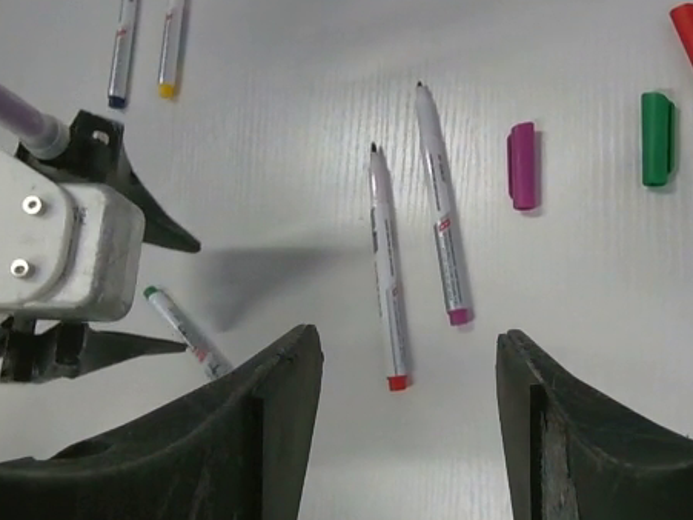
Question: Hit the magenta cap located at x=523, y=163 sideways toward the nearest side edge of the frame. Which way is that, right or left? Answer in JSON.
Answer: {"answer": "right"}

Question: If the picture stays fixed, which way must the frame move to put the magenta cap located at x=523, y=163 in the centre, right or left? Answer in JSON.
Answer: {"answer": "right"}

